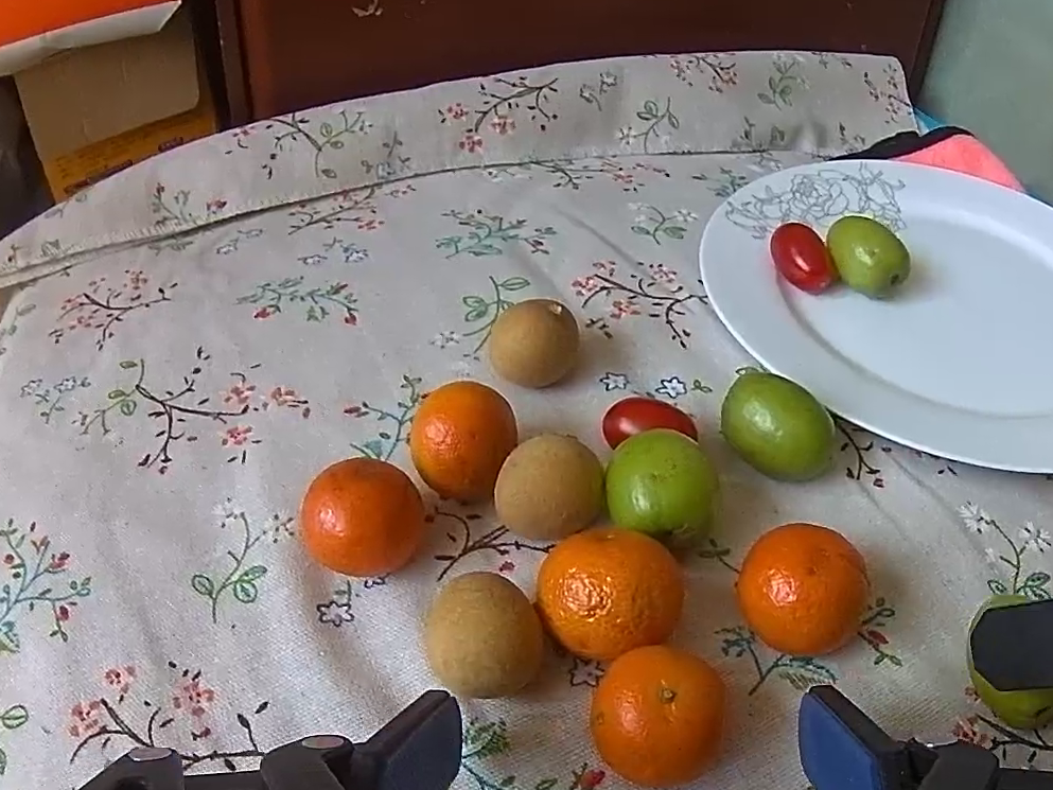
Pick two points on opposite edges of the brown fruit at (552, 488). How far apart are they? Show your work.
Physical size ≈ 2.7 cm
Edges: (495, 488), (602, 488)
Size in pixels = 602 - 495 = 107 px
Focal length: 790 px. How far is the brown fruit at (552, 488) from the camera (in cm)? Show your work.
Depth = focal length · physical size / size in pixels = 790 · 2.7 / 107 = 19.9 cm
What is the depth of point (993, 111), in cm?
45.3
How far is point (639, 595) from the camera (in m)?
0.169
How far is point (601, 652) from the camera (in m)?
0.171
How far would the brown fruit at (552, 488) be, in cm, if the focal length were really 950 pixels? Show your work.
Depth = focal length · physical size / size in pixels = 950 · 2.7 / 107 = 24.0 cm
